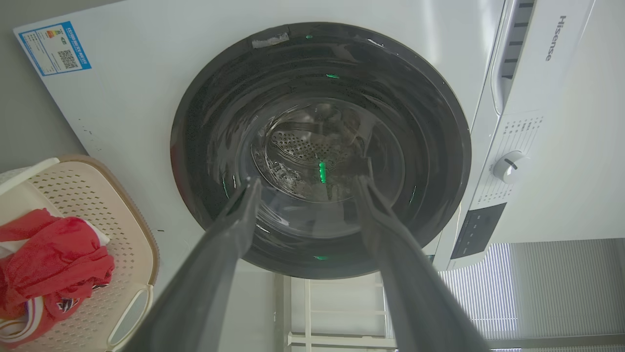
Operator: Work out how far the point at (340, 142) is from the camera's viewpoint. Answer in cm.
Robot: 46.1 cm.
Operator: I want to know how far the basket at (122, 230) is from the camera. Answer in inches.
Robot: 17.5 in.
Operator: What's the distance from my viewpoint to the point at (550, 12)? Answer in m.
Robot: 0.306 m.
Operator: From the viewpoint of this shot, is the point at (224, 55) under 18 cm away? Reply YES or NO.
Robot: NO.
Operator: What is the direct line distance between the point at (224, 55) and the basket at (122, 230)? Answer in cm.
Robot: 38.3 cm.
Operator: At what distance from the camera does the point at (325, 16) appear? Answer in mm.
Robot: 311 mm.
